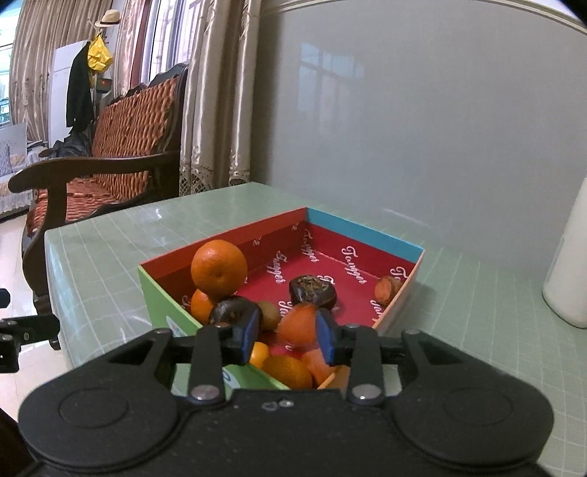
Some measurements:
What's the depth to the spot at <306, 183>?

Roughly 0.685m from the viewpoint.

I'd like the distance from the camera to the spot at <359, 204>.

0.598m from the camera.

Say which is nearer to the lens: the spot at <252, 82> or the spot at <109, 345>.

The spot at <109, 345>, it seems.

